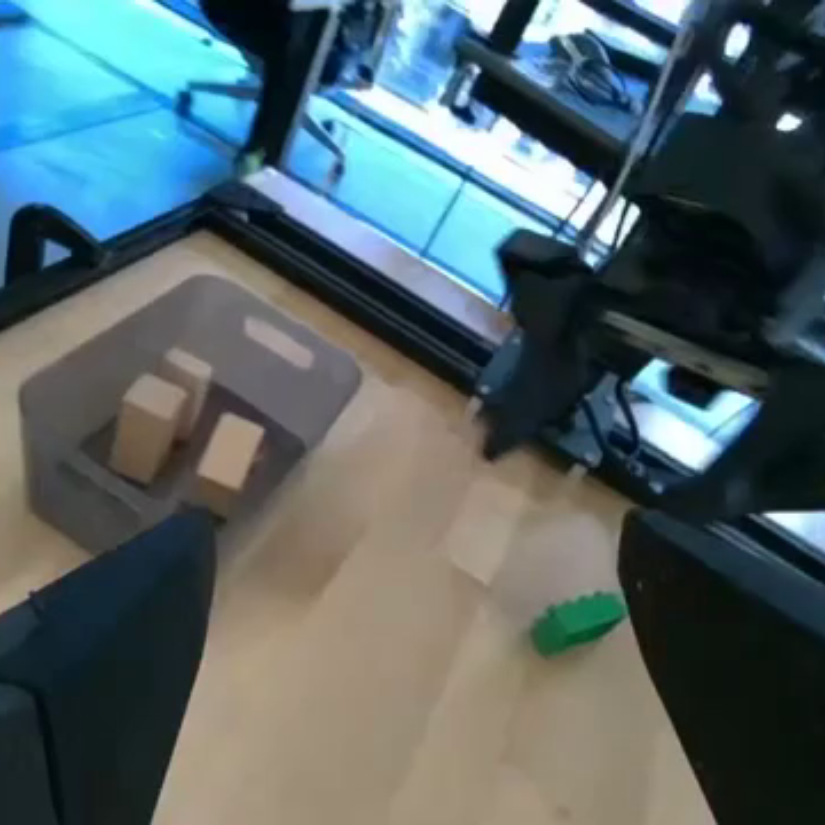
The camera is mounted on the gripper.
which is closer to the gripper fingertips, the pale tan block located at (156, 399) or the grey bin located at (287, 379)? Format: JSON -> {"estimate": "pale tan block"}
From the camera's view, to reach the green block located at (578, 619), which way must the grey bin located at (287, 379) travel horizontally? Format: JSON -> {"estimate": "right"}
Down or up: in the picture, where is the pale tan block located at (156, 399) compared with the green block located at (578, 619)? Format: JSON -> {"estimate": "up"}
